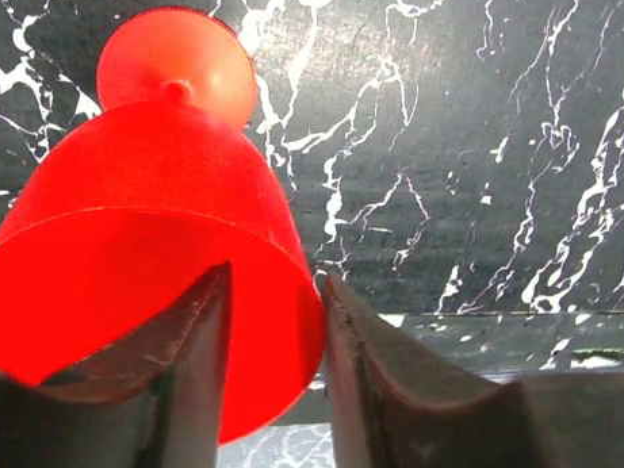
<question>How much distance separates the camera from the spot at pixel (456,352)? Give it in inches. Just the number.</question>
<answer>16.6</answer>
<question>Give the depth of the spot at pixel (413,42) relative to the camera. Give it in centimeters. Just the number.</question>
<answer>26.4</answer>
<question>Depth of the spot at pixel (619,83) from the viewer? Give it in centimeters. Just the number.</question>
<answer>30.2</answer>
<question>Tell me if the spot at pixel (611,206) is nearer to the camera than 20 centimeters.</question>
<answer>no</answer>
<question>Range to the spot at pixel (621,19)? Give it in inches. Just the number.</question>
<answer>11.0</answer>
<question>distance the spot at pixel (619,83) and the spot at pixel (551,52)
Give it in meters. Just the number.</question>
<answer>0.051</answer>
